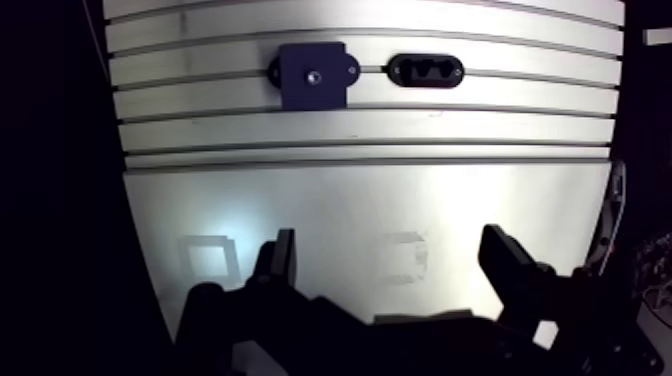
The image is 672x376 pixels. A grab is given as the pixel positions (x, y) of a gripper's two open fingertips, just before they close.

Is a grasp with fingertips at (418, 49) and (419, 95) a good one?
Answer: Yes

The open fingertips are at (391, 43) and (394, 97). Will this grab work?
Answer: No

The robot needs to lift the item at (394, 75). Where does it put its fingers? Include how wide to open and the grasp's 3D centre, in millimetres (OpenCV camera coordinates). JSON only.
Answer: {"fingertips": [[425, 51], [430, 94]], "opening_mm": 57, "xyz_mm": [139, -155, 471]}

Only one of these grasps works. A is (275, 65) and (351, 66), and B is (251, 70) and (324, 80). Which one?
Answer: A

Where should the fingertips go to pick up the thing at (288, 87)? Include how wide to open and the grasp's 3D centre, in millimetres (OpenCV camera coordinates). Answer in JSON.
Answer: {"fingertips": [[276, 76], [352, 76]], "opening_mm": 90, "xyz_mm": [-9, -138, 442]}

